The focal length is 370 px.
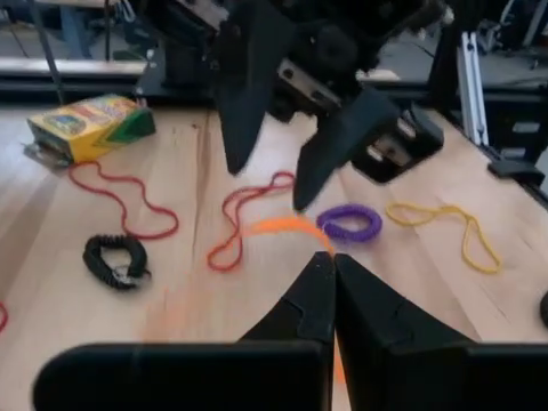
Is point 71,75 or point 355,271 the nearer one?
point 355,271

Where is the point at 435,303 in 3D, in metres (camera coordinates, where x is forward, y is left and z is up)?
(0.248, -0.112, -0.068)

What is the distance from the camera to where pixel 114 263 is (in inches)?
10.56

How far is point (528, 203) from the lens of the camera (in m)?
0.351

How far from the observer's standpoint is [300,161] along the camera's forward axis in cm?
20.5

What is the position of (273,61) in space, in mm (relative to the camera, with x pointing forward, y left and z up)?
(175, 0, 68)

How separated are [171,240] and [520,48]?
14.661 feet

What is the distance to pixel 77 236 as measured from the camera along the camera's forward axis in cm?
29.0

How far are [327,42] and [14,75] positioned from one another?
478mm

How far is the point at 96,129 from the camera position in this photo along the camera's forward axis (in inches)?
14.82

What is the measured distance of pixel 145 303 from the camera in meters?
0.242

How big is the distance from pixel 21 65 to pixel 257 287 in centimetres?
50.4

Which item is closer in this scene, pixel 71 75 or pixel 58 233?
pixel 58 233

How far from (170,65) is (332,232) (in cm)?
32.7

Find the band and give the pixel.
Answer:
(288, 223)

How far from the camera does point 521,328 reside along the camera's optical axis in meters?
0.232

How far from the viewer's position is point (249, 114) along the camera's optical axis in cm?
16.0

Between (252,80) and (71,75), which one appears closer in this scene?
(252,80)
